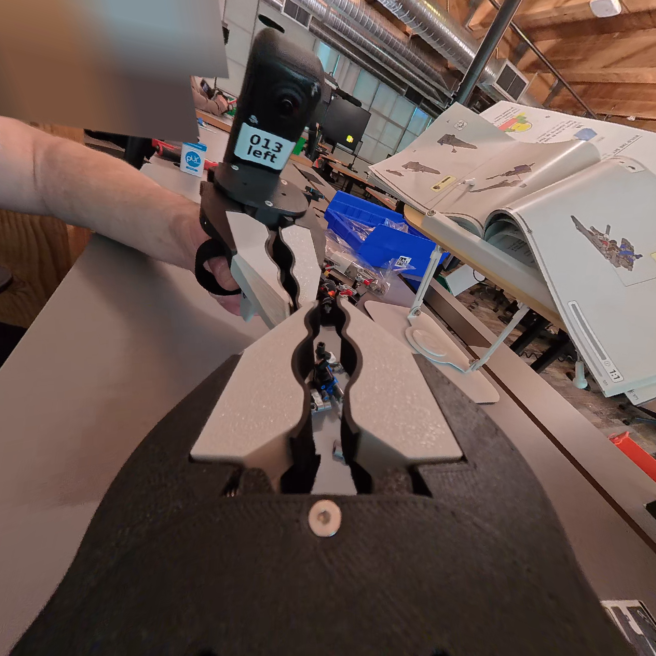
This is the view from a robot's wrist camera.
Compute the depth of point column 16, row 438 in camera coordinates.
16.3 cm
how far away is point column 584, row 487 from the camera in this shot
33.7 cm
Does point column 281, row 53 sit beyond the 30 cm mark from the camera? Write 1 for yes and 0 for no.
0
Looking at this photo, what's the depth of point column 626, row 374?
23.9 cm
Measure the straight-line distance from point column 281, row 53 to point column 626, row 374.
35.4 cm
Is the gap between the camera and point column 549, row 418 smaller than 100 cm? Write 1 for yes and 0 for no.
1
